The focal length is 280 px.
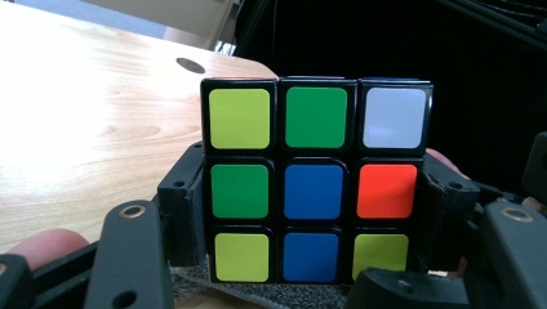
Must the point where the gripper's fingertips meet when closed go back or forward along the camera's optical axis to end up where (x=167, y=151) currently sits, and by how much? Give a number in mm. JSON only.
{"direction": "forward", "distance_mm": 154}

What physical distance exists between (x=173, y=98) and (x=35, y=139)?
164 millimetres

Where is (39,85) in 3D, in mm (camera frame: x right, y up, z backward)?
(-210, 62, -249)

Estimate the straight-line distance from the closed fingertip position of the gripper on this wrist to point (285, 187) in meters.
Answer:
0.03

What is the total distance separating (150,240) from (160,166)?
0.655 ft

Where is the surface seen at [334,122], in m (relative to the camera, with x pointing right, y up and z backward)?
(0.018, 0.009, -0.081)

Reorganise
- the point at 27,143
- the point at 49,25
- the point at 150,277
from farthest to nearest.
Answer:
the point at 49,25
the point at 27,143
the point at 150,277

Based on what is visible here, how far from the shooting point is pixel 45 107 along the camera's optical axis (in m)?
0.23

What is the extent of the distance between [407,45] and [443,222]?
50.47 inches

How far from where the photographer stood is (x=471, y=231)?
69 millimetres

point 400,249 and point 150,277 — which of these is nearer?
point 150,277

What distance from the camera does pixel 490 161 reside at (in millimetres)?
1055

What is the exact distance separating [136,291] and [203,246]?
3.9cm

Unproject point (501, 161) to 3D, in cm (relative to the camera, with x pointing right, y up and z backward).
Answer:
(85.1, -2.7, -103.5)

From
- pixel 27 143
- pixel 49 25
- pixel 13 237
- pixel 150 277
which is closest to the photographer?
pixel 150 277

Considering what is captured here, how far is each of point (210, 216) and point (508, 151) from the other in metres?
1.28

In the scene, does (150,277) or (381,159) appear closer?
(150,277)

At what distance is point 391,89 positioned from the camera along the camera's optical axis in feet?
0.26

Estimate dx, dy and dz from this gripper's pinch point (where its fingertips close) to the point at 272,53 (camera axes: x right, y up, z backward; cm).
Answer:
(-1.1, 57.5, -147.4)

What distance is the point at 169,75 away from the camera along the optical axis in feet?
1.28

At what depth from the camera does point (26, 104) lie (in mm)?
225

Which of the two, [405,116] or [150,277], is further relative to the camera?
[405,116]

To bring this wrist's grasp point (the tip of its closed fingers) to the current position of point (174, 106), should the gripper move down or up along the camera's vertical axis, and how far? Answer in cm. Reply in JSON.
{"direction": "up", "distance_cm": 6.0}

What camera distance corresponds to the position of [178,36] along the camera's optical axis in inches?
74.56

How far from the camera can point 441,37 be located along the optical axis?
1.06 m

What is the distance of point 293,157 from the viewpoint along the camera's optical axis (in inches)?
3.31

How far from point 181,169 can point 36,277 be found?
0.133 feet
